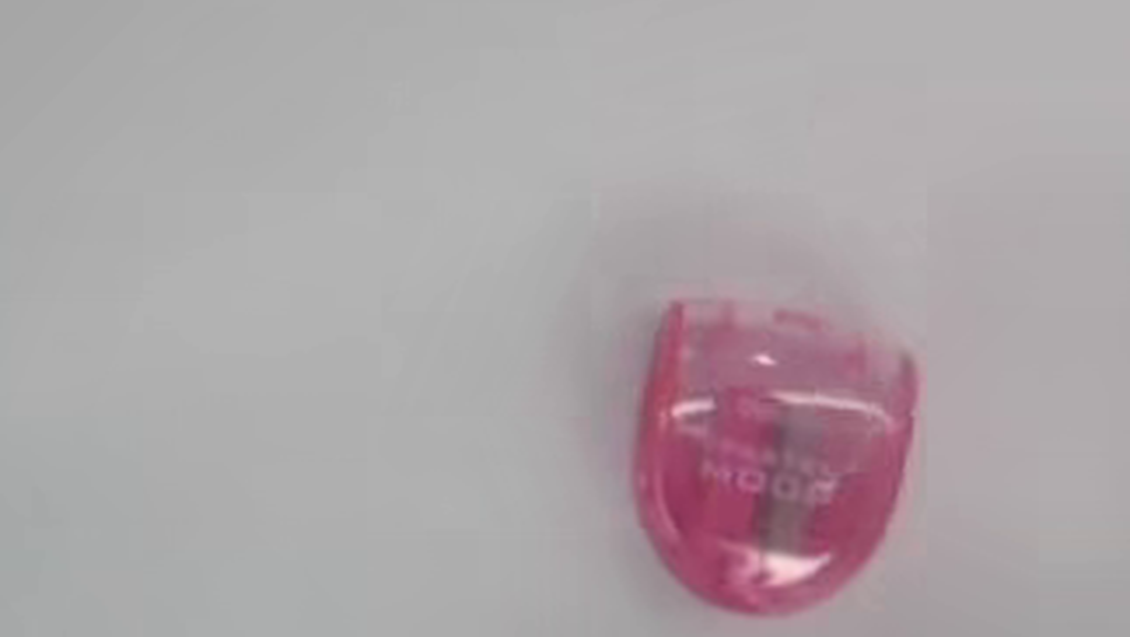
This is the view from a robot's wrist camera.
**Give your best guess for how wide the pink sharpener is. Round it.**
0.04 m

